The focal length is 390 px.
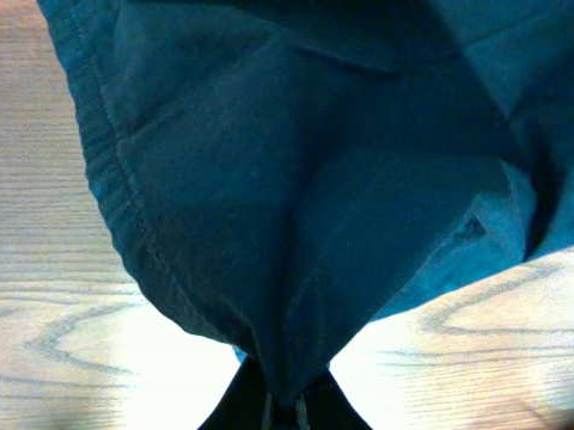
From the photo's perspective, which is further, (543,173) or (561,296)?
(561,296)

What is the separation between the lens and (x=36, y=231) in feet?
0.833

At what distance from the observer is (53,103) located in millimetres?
225

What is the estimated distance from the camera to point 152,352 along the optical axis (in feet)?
0.991

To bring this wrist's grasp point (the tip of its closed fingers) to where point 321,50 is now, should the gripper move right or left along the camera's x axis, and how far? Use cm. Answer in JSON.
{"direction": "right", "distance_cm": 2.1}

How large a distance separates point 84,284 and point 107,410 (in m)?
0.123

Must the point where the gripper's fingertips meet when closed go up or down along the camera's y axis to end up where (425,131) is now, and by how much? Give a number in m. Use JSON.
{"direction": "up", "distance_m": 0.083}

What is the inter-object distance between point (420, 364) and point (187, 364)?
0.650 ft

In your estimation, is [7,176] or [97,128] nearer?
[97,128]

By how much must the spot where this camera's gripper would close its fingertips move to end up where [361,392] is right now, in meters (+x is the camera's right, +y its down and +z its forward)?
(0.068, 0.123, 0.247)

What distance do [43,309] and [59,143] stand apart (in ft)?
0.413

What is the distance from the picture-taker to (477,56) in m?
0.230

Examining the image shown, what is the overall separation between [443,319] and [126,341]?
0.832ft

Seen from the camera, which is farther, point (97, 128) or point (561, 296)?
point (561, 296)

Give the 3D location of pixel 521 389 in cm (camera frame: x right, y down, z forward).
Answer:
(22.1, 16.5, 36.4)

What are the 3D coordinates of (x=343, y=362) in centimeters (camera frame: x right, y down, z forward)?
(4.8, 12.4, 32.7)

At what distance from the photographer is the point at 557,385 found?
0.366 meters

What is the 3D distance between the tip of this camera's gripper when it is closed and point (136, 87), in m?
0.170

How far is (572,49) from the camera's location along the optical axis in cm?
23.3

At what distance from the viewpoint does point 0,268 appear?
0.857 ft

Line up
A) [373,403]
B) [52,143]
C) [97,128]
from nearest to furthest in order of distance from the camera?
1. [97,128]
2. [52,143]
3. [373,403]

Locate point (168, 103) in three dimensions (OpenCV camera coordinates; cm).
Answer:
(-6.4, -6.0, 20.6)

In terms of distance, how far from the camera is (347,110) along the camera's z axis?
0.737 ft

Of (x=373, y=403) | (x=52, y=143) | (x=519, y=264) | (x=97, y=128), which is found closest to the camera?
(x=97, y=128)

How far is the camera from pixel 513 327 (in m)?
0.332

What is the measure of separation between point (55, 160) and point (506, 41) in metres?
0.282

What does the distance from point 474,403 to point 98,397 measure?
33.5 cm
